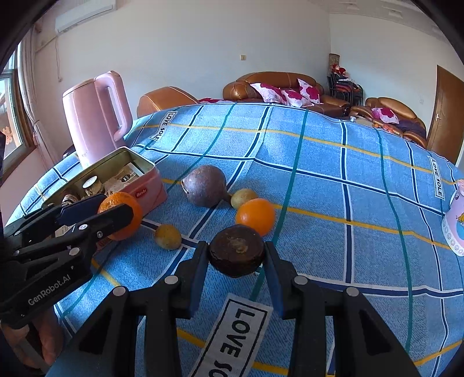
the purple passion fruit at column 205, row 185 grasp width - 46 mm
the purple passion fruit at column 205, row 185 distance from viewpoint - 178 mm
straight-line distance the dark brown round fruit at column 236, row 251 to the purple passion fruit at column 205, row 185 - 92 mm
the dark brown round fruit at column 236, row 251 depth value - 104 mm
